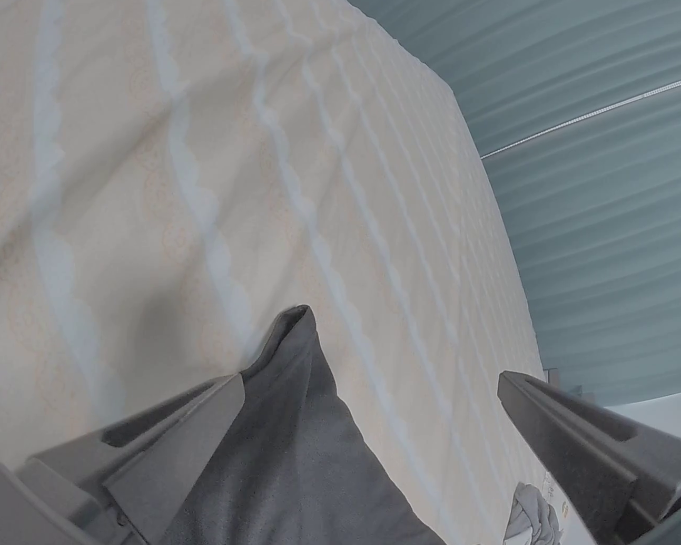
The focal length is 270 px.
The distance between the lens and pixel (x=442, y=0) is 890 mm.
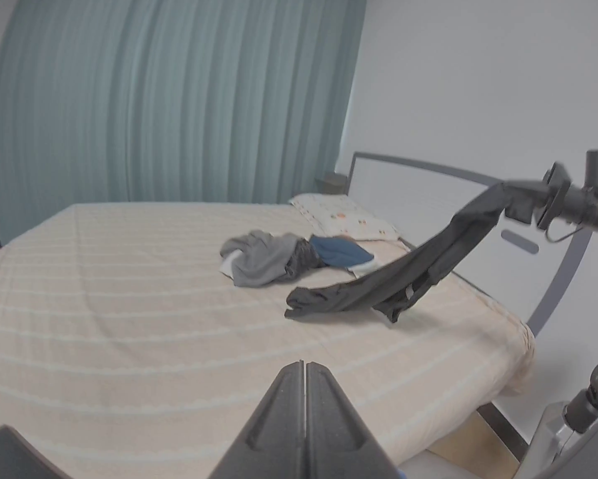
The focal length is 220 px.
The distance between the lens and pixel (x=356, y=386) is 334 mm.
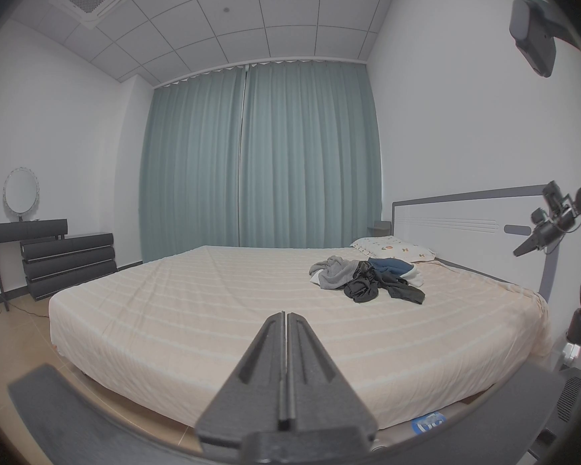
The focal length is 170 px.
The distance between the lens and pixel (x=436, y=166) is 968 mm.
